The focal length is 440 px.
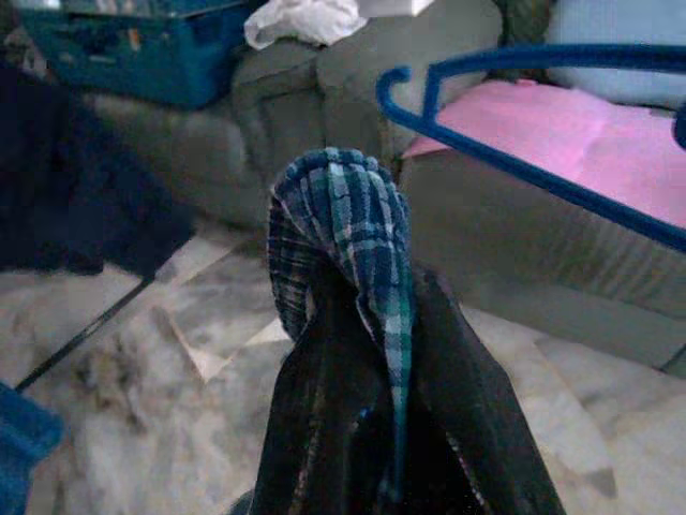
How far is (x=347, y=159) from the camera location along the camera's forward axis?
8.0 centimetres

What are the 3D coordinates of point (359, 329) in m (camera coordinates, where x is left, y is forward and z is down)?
(-0.002, 0.066, 0.011)

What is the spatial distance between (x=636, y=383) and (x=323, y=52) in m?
0.90

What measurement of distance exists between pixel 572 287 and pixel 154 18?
3.010 feet

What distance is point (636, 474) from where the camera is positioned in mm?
755

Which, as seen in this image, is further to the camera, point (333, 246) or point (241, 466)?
point (241, 466)

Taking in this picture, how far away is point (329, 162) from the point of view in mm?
80

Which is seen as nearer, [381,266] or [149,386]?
[381,266]

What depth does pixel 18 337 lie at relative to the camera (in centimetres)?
104.5

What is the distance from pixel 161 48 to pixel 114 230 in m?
0.57

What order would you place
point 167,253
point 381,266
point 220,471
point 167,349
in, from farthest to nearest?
point 167,349 > point 220,471 > point 167,253 > point 381,266

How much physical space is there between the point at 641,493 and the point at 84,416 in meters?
1.06

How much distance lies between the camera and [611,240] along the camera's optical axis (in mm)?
651

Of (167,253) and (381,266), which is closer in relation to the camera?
(381,266)

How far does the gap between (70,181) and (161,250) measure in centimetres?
11.9

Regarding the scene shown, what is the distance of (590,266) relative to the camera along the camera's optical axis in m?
0.70

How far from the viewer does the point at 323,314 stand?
6.9 centimetres

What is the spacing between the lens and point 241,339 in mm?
995

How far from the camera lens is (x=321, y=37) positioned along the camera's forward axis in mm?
791

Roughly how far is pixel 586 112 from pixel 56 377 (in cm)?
124.3

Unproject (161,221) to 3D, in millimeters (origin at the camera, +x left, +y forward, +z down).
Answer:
(208, 485, -42)

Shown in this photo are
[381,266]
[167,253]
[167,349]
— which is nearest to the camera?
[381,266]

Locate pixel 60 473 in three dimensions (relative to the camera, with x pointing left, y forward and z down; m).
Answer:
(0.535, 0.808, 0.403)
